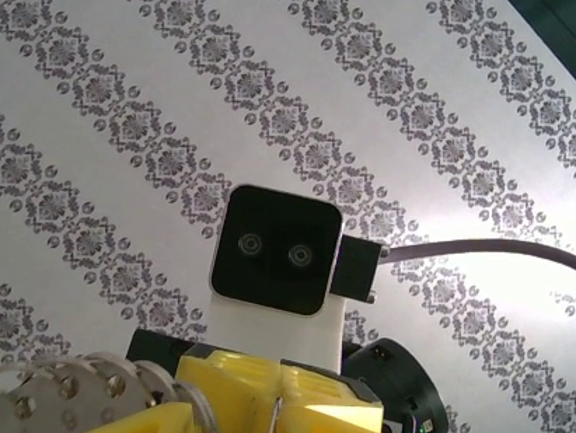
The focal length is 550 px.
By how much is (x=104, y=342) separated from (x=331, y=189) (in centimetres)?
33.0

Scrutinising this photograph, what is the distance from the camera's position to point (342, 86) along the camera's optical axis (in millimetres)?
698

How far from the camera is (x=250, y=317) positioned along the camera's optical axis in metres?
0.196

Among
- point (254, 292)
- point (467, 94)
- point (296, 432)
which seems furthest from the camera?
point (467, 94)

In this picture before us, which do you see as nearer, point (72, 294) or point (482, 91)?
point (72, 294)

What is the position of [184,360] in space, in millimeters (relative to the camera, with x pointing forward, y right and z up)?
(128, -24, -34)

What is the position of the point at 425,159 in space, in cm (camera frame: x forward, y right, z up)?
(72.1, 17.2, 7.2)

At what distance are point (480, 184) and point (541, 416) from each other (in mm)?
321

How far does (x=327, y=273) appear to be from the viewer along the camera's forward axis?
0.197m

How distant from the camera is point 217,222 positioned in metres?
0.661

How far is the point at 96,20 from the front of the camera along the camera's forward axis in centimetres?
63.3

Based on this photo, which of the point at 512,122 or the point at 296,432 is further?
the point at 512,122

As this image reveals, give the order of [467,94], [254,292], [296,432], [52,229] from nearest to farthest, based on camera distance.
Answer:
[296,432], [254,292], [52,229], [467,94]

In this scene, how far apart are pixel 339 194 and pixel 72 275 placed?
13.28 inches

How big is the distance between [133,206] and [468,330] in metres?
0.454

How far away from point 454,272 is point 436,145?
16.5 cm

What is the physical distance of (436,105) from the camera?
2.380 ft

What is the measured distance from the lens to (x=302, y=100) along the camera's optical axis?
0.686 m

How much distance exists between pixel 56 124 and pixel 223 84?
202mm

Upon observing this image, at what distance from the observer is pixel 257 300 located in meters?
0.195

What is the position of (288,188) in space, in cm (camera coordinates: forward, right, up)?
(68.0, -0.1, 3.4)

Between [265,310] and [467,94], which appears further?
[467,94]

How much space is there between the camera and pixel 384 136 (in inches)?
27.92
